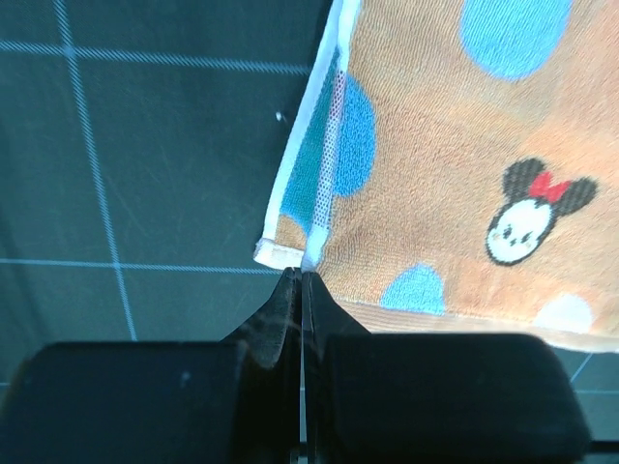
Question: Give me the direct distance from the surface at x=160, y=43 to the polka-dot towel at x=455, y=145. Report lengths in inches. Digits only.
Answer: 5.3

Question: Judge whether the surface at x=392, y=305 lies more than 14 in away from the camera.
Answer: no

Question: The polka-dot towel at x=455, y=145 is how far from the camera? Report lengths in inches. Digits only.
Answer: 6.8

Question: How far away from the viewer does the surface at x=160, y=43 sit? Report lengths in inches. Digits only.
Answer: 5.9

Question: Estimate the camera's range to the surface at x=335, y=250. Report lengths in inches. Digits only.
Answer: 7.3

